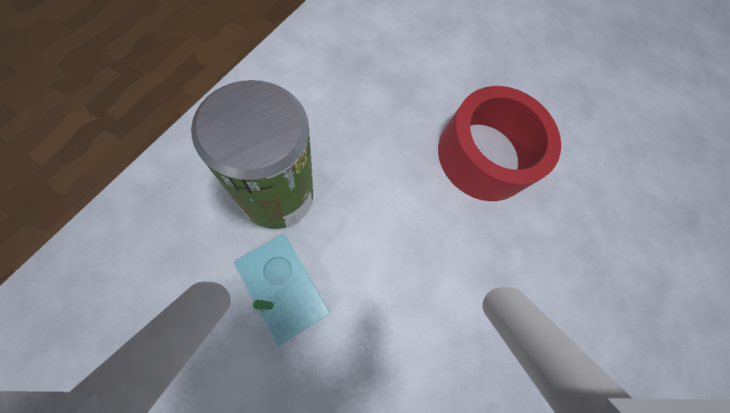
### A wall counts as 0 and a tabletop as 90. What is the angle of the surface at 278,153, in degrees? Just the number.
90

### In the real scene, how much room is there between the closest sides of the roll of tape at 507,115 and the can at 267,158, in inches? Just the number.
5

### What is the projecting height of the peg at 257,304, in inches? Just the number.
2

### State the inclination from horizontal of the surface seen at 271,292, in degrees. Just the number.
0

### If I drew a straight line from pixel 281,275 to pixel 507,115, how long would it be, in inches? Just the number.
11

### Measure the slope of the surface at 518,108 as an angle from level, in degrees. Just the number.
90

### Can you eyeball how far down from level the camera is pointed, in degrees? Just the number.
70

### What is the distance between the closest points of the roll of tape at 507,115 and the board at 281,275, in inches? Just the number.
7

